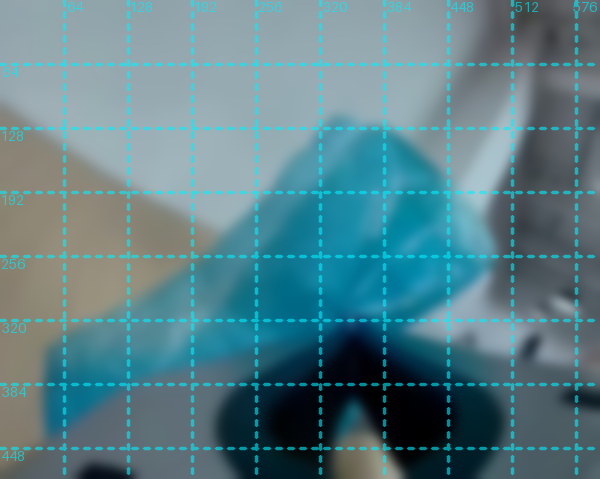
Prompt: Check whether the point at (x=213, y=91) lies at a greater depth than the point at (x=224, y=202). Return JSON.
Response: {"result": false}

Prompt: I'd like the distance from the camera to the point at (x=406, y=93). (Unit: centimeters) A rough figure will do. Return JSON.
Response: {"result_cm": 81}

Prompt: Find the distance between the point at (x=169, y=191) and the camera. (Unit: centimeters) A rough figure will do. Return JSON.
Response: {"result_cm": 62}

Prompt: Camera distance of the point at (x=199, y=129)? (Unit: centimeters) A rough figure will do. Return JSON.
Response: {"result_cm": 58}

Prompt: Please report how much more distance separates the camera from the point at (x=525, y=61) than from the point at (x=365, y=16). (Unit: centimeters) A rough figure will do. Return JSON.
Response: {"result_cm": 19}

